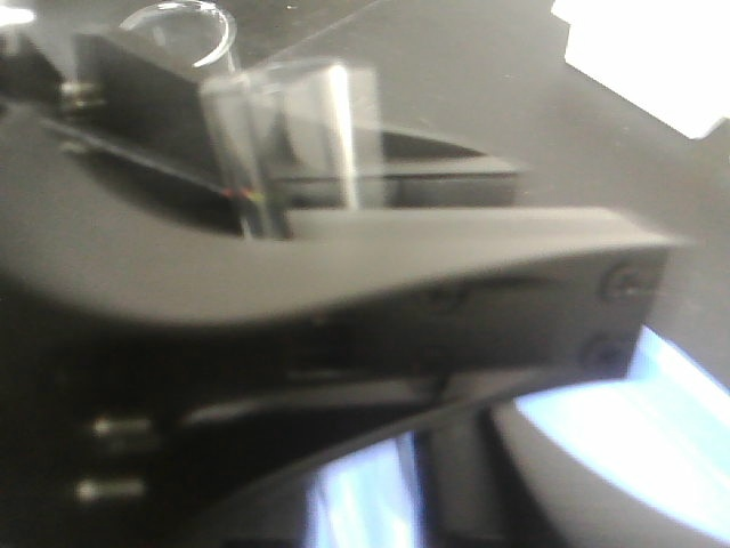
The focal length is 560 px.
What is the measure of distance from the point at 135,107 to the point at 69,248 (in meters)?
0.051

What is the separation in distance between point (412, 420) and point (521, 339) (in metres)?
0.017

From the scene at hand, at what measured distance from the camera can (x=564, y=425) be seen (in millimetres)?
331

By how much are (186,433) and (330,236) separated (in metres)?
0.028

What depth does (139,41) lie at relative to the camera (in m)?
0.102

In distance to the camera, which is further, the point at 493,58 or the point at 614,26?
the point at 493,58

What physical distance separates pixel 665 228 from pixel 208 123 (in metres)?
0.398

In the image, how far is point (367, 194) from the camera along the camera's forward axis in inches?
3.76

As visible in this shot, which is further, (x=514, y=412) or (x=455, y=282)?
(x=514, y=412)

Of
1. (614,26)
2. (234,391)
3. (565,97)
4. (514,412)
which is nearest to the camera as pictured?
(234,391)

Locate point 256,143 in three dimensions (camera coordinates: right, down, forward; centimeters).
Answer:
(-1.6, -1.7, 8.4)

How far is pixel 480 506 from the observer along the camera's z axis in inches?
3.03

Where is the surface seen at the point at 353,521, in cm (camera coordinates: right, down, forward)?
(-0.7, 12.5, 27.0)

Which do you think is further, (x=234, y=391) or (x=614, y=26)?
(x=614, y=26)

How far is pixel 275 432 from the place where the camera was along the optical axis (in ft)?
0.219

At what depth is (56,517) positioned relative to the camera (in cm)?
5.6

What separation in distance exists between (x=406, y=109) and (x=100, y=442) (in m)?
0.454

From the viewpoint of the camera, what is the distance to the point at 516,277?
0.215ft

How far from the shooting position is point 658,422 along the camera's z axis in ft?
1.086

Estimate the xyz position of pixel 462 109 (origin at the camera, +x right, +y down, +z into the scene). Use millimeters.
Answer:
(81, -126, 484)

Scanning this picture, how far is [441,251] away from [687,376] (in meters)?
0.309

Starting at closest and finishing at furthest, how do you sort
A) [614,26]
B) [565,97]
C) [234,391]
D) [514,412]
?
[234,391], [514,412], [614,26], [565,97]

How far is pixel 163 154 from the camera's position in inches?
3.86
